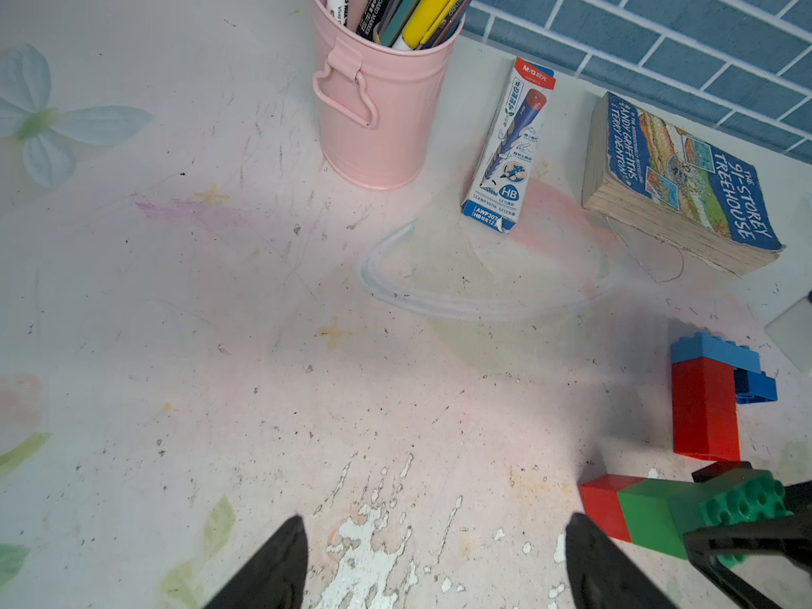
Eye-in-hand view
The book at pixel <682, 179>: offset from the fingertips, in the hand frame? No need to be exact. 256 millimetres to the right, 55 millimetres up, 319 millimetres forward
What lateral and vertical jog brings the TCP onto the line toward the pencil box at pixel <508, 153>? No need to be exact. 70 millimetres to the right, 78 millimetres up
How far ahead of the fingertips is the pencil box at pixel <508, 153>, measured along the gripper's pointing direction? No need to be exact. 302 millimetres
